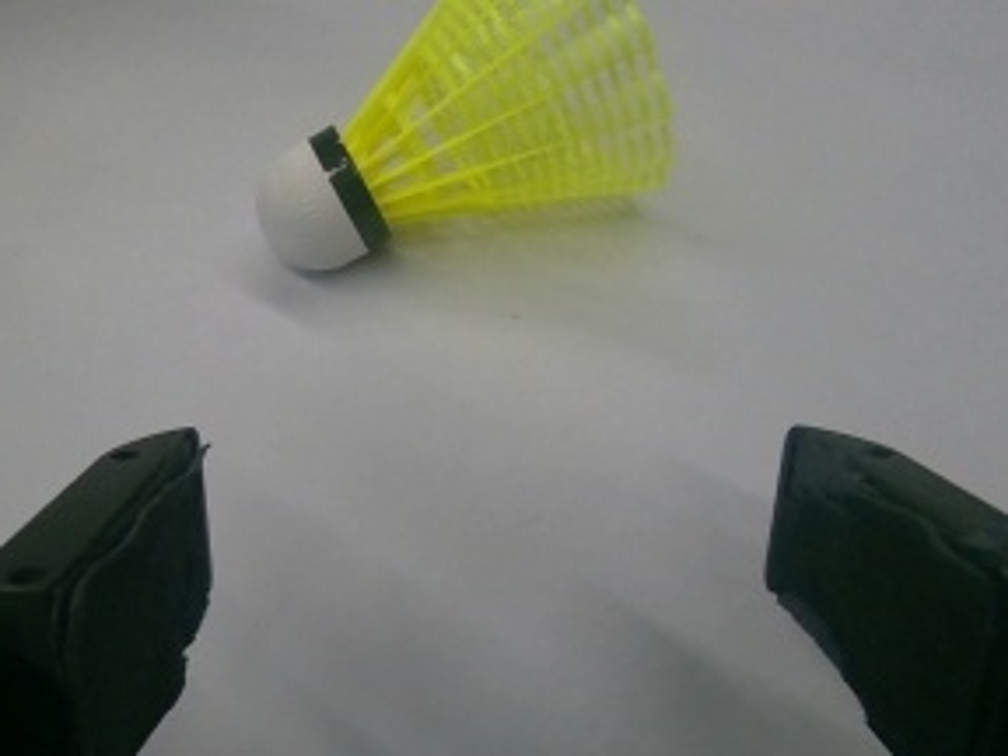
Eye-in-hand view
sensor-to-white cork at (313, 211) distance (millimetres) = 155
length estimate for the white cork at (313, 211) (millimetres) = 24
